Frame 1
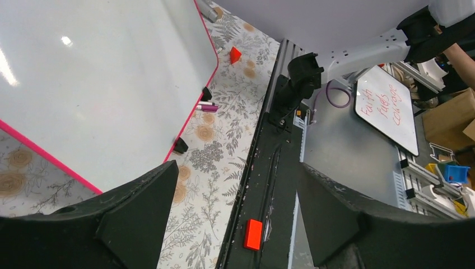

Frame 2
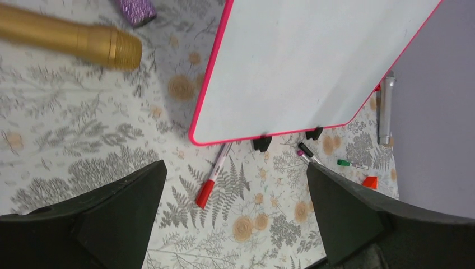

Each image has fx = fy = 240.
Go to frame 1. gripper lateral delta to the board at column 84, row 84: 18.8 centimeters left
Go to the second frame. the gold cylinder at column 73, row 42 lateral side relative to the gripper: Left
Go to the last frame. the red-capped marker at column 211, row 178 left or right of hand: Left
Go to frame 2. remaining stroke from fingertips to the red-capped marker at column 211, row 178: 9.8 centimeters
